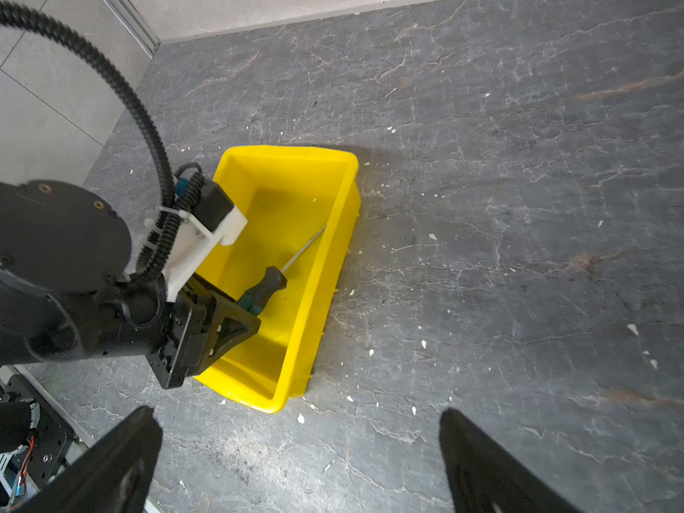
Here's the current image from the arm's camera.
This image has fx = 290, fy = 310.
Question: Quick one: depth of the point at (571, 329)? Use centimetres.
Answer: About 27.1 centimetres from the camera.

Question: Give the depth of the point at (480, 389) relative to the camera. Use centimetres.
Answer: The camera is 27.0 centimetres from the point at (480, 389).

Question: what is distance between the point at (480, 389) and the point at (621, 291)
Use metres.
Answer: I get 0.135 metres.

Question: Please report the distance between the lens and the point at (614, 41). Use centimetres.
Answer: 34.6 centimetres or so.

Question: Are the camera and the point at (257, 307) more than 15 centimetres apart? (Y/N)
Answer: Y

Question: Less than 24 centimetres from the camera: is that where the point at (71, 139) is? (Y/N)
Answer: N

